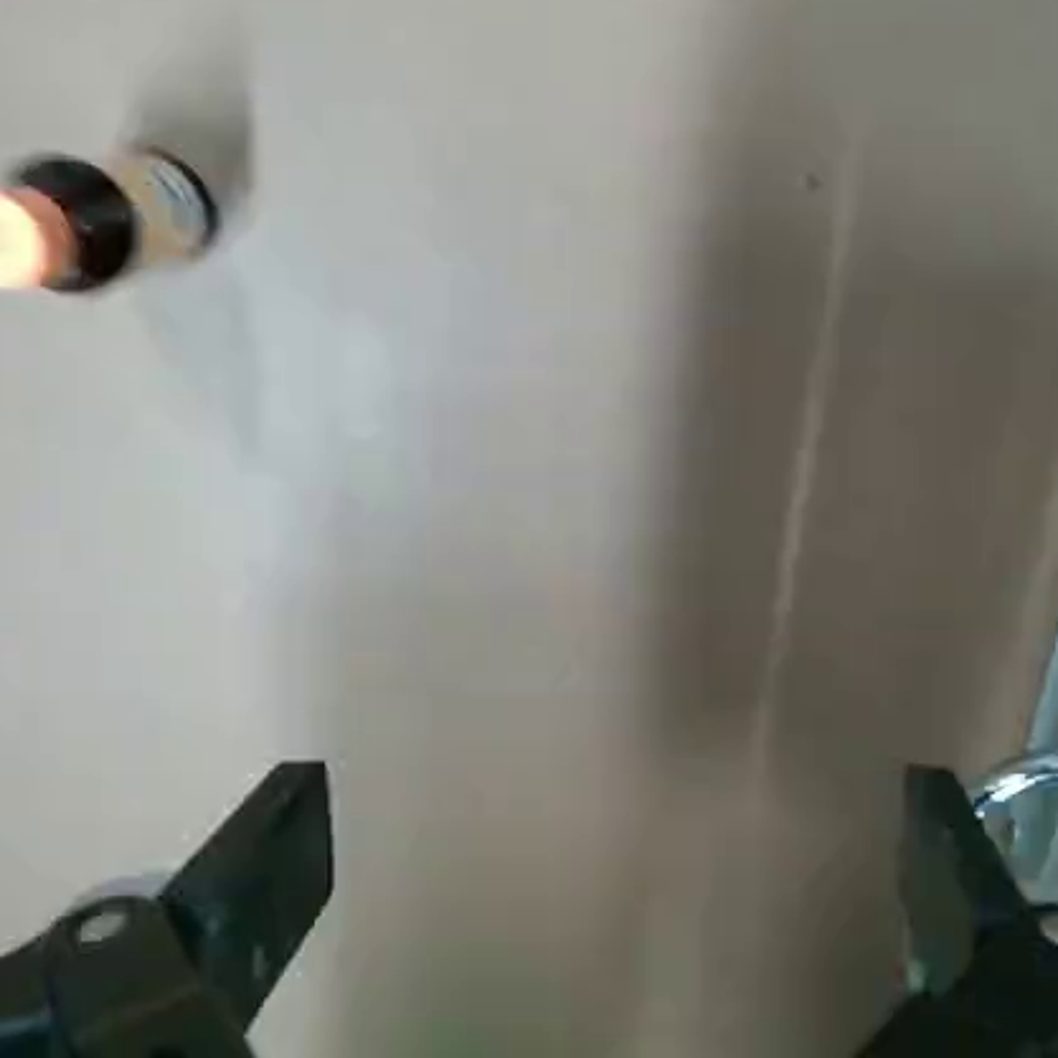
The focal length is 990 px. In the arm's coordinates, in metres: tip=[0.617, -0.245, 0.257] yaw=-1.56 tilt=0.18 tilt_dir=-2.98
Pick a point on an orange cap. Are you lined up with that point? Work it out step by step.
Orange cap: pixel (13, 239)
Where the gripper would land: (646, 394)
Gap right in the picture: about -0.184 m
Gap up in the picture: about 0.073 m
Picture right, in the arm's axes = (cos(yaw), sin(yaw)) = (cos(-1.56), sin(-1.56)) = (0.011, -1.000)
Picture up, in the arm's axes = (-sin(yaw), cos(yaw)) = (1.000, 0.011)
Move = gap right * picture right + gap up * picture up = -0.184 * (0.011, -1.000) + 0.073 * (1.000, 0.011) = (0.071, 0.185) m
New position = tip + move = (0.617, -0.245) + (0.071, 0.185) = (0.688, -0.060) m
Length of the move = sqrt(0.071^2 + 0.185^2) = 0.198 m
Lined up (within 0.02 m)? 0.198 >= 0.02, so no
